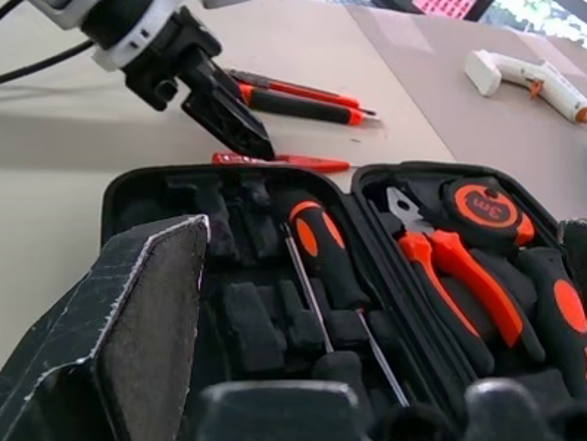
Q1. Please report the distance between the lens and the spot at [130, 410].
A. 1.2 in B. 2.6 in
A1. B

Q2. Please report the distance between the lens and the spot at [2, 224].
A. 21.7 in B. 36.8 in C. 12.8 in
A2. C

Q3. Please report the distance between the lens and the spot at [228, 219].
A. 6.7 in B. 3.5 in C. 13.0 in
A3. C

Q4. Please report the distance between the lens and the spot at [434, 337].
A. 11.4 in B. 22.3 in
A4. A

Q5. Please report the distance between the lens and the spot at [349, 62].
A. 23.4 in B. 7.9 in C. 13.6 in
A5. A

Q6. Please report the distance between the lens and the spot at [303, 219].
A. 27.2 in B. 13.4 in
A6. B

